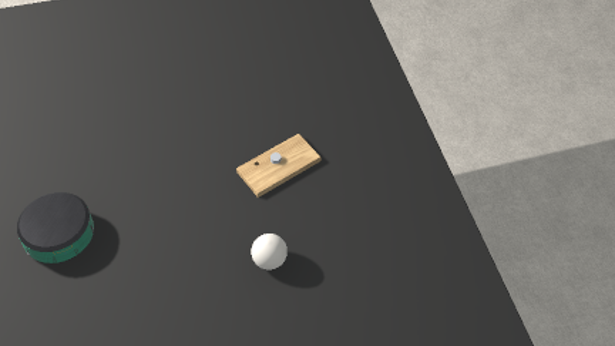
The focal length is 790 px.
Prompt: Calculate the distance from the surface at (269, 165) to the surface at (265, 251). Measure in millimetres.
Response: 151 mm.

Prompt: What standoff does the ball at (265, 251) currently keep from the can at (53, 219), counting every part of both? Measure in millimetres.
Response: 200 mm.

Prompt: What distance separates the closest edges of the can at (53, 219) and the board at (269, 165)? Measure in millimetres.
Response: 191 mm.

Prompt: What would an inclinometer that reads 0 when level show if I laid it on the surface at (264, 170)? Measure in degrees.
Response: 2 degrees.

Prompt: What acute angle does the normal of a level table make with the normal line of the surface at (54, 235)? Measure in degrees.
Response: 0 degrees.

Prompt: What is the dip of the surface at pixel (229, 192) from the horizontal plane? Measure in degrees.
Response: 0 degrees.

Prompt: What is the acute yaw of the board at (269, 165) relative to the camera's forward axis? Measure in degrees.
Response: 54 degrees.

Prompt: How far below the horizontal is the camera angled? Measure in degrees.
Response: 54 degrees.

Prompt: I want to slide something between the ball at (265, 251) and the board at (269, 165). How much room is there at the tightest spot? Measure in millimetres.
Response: 74 mm.

